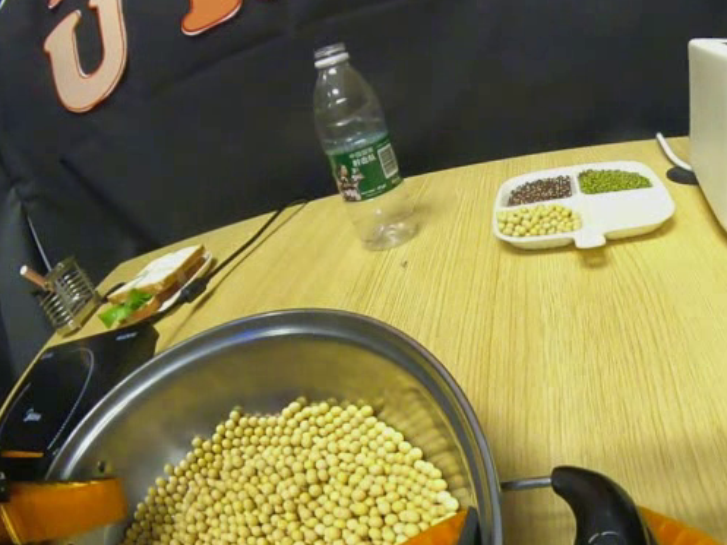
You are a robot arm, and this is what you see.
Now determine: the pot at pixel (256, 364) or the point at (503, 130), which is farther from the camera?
The more distant is the point at (503, 130).
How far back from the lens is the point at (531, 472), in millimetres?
Depth: 186 mm.
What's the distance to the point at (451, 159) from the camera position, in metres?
0.66 m.
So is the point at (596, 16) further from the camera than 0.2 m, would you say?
Yes.
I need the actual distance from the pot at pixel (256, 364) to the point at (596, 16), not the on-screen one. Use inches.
23 in
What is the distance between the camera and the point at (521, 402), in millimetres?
Maybe 227 mm.
